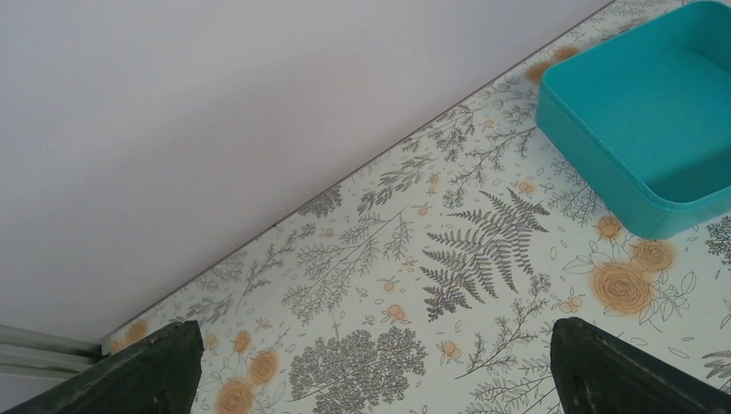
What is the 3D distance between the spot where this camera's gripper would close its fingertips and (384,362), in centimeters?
26.2

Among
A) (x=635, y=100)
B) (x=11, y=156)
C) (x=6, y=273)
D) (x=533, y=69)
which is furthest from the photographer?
(x=533, y=69)

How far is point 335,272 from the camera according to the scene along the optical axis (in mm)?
392

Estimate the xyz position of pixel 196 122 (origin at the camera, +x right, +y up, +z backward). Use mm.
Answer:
(-150, 73, -327)

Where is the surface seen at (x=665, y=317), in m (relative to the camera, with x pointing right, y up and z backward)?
(0.236, -0.088, -0.291)

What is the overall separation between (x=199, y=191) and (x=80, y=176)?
9.9 cm

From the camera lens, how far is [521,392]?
29.4 cm

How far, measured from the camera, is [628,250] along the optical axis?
323 mm

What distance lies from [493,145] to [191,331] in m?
0.386

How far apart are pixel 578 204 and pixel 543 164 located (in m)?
0.056

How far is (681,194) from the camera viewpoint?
333mm

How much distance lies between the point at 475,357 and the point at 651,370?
0.902 feet

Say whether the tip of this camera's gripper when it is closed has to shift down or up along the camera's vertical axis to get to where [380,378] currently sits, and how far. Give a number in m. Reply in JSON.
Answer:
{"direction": "down", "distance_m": 0.118}

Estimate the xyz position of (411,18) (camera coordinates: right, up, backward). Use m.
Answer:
(0.042, 0.178, -0.352)

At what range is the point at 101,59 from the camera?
0.255 meters

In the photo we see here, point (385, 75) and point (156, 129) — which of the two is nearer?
point (156, 129)

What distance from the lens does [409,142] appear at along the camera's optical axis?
45.1 cm

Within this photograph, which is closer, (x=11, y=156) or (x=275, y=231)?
(x=11, y=156)

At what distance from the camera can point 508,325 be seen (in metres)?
0.321

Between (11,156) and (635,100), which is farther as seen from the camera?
(635,100)

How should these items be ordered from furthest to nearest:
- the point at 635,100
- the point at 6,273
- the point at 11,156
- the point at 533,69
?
the point at 533,69
the point at 635,100
the point at 6,273
the point at 11,156

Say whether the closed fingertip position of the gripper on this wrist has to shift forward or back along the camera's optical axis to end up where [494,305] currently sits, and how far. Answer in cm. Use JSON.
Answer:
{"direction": "forward", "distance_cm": 23.7}

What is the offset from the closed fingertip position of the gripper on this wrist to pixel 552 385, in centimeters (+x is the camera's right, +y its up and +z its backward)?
(14.4, -10.6, -19.5)

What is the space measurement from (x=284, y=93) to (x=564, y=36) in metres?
0.364

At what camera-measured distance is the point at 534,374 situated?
0.297 metres

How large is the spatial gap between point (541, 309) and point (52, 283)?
1.535ft

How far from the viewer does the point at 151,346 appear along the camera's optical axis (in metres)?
0.077
